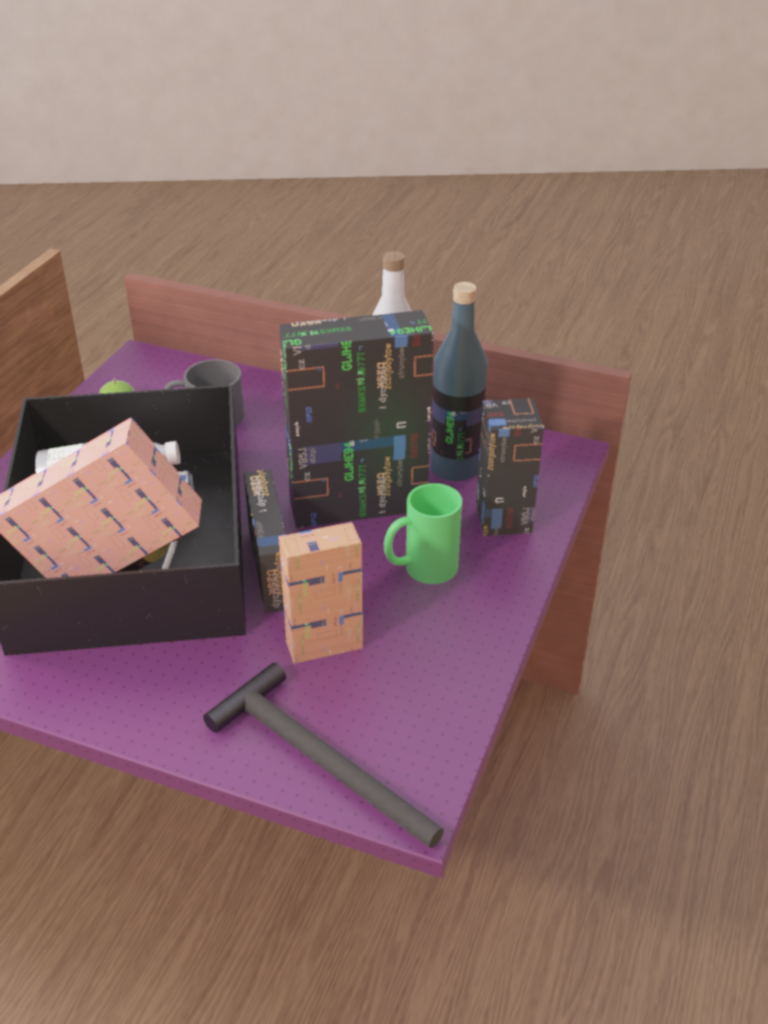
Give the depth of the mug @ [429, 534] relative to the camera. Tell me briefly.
4.9 feet, roughly.
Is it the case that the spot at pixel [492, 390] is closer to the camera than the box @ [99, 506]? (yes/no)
no
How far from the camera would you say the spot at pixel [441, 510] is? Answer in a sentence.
The depth is 5.1 feet.
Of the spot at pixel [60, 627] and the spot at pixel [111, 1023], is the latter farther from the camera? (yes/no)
yes
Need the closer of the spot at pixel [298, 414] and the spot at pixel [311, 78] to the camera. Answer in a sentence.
The spot at pixel [298, 414] sits closer.
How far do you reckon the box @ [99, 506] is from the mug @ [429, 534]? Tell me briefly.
Around 1.4 feet.
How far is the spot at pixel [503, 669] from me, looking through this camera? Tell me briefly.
About 4.7 feet.
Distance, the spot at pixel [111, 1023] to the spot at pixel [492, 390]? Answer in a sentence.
That's roughly 3.7 feet.
